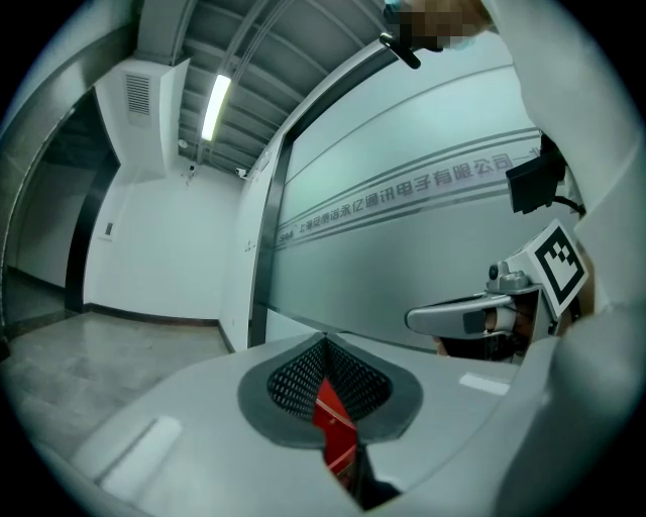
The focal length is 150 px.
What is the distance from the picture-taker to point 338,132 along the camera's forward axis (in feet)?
2.617

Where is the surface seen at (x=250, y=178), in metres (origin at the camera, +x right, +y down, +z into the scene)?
(-1.250, -1.409, 2.340)

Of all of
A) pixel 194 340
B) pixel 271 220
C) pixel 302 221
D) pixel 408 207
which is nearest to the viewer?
pixel 408 207

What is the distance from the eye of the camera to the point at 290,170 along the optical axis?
1.222 meters

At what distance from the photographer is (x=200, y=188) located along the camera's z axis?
2222mm

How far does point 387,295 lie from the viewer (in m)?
0.469

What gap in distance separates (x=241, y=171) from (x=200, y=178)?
876mm

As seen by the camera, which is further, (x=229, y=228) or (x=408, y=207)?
(x=229, y=228)

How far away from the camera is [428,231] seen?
0.399 metres

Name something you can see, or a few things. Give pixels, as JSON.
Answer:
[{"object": "box", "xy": [333, 418]}]

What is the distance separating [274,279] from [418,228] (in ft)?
3.081

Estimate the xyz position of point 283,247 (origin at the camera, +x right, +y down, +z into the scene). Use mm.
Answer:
(-273, -75, 1036)

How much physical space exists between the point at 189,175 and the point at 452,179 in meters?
3.576

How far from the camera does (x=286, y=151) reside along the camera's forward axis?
4.257ft

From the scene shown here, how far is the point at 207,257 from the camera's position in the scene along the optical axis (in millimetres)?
2258

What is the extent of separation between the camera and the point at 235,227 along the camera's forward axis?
2.467 metres

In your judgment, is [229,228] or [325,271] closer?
[325,271]

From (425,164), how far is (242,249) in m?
1.843
